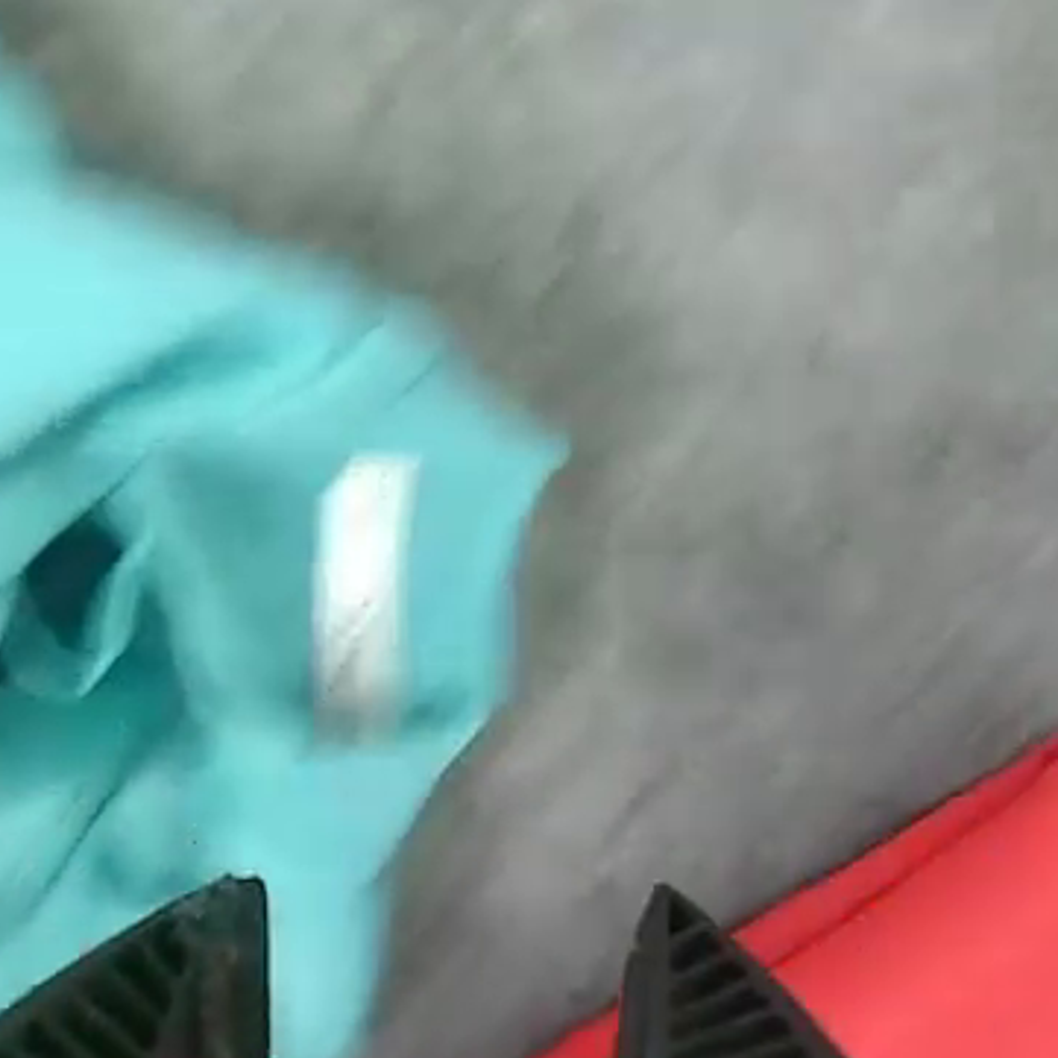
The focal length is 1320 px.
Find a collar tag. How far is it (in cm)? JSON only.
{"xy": [359, 581], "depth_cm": 21.1}
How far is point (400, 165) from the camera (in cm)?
20.5
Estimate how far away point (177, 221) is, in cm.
20.5
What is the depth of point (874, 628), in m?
0.237
